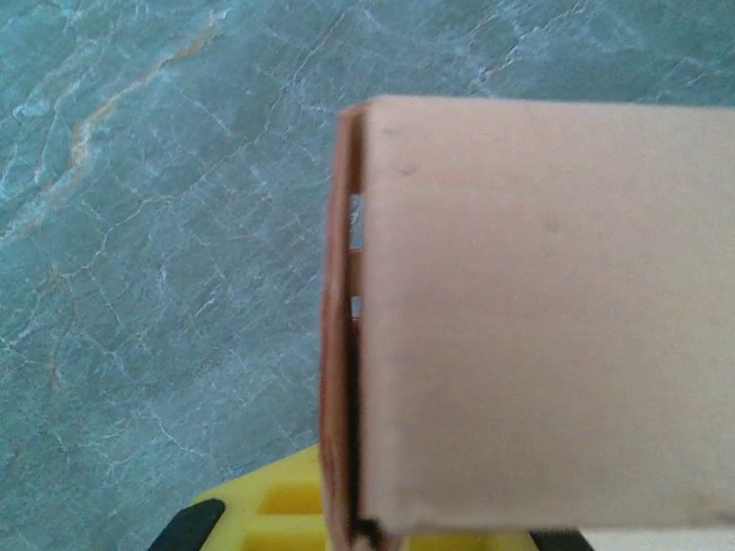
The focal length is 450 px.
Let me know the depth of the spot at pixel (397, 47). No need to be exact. That's 19 centimetres.
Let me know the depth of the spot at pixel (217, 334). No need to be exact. That's 15 centimetres.
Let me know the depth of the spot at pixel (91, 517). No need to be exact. That's 13 centimetres.
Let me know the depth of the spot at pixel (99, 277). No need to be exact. That's 15 centimetres.
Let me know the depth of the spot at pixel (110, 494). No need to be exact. That's 13 centimetres.
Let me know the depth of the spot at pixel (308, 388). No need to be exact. That's 14 centimetres.
